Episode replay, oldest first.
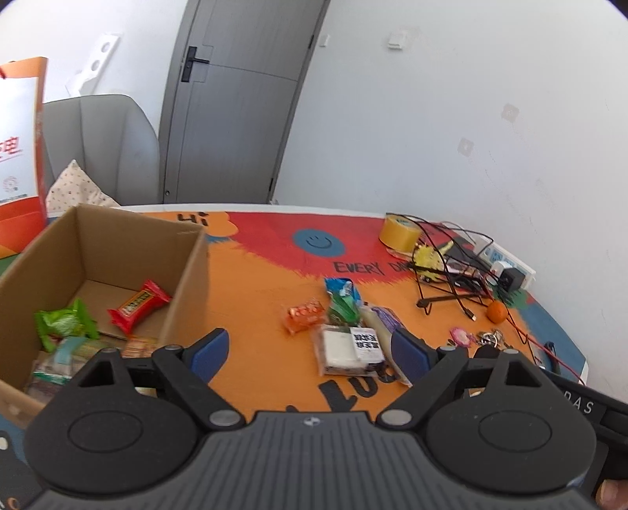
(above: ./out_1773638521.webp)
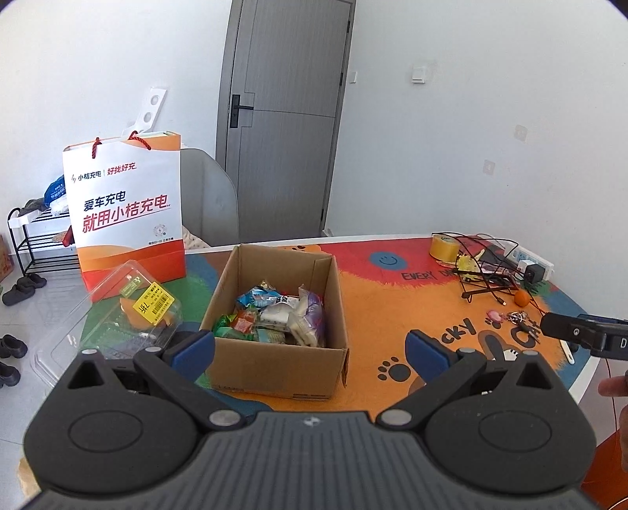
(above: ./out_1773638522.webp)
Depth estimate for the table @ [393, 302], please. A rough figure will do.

54 centimeters

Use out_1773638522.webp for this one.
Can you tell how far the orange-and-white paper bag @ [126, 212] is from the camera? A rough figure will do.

39 centimeters

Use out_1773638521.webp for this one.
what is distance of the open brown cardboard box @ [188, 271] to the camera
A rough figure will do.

20 centimeters

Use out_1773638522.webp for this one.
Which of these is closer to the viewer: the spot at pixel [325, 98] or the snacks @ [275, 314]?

the snacks @ [275, 314]

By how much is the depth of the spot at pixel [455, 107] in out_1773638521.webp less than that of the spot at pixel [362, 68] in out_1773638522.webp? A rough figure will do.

81 centimeters

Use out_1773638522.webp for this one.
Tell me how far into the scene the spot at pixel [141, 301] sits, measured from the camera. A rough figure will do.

33 centimeters

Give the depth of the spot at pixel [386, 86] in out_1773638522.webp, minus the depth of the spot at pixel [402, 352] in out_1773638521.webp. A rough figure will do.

130 centimeters

